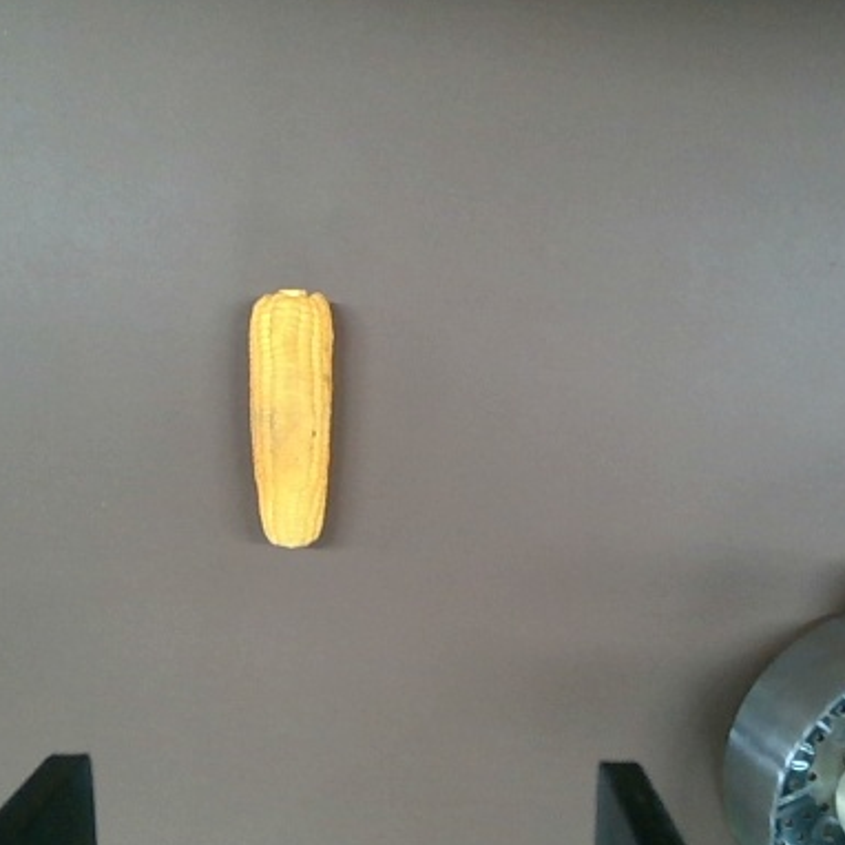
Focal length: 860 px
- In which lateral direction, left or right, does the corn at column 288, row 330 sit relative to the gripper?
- left
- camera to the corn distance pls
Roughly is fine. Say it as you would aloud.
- twenty inches
